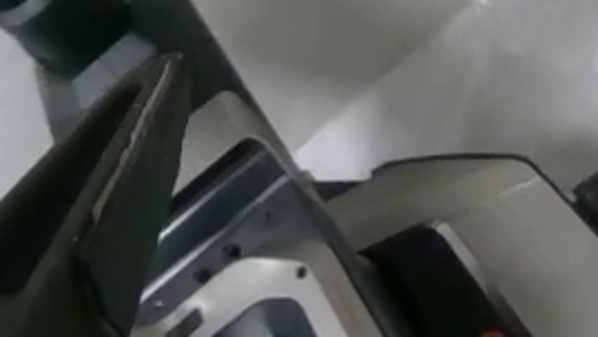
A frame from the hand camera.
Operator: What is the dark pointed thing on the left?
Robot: A gripper finger.
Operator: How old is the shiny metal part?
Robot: Can't tell from the photo.
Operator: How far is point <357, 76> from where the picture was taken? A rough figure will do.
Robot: Point <357, 76> appears at a camera distance of 109cm.
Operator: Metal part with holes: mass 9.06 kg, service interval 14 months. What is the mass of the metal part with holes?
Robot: Its mass is 9.06 kg.
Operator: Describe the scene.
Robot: A dark, pointed gripper finger reaches in from the left, close to some metal and grey equipment. A shiny metal part with small dark holes sits at the bottom, with a beige-grey piece to its right. Behind them is a pale, smooth surface, and the picture is somewhat blurry.
